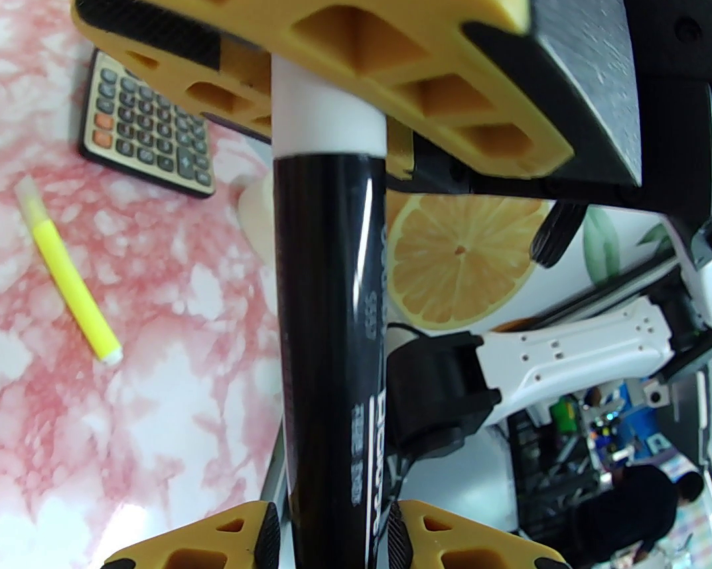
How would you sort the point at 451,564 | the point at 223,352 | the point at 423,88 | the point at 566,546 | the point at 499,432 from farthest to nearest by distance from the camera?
the point at 566,546, the point at 499,432, the point at 223,352, the point at 451,564, the point at 423,88

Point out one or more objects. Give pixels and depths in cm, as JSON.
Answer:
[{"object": "yellow pen", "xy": [68, 280], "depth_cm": 22.2}, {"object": "black pen", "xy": [328, 328], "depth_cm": 5.8}]

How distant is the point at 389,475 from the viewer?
17.27 inches

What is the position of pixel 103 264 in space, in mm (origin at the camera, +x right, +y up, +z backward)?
(-168, 14, -265)

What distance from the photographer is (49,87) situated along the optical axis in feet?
0.892

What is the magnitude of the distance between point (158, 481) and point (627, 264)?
678mm

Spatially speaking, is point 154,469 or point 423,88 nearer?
point 423,88

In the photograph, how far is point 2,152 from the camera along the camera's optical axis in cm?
21.5

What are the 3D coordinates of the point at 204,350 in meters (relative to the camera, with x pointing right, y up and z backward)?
(-0.110, -0.048, -0.313)

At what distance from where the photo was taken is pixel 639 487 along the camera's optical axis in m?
1.935

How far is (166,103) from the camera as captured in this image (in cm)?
36.6

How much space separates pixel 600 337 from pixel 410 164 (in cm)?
31.4

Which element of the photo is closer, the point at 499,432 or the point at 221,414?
the point at 221,414

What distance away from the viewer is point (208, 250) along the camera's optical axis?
1.210 feet

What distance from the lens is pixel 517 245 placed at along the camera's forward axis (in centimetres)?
61.1

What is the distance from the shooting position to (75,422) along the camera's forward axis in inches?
7.80

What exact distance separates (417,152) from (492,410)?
0.262 m

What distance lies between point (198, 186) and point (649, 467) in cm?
268.9
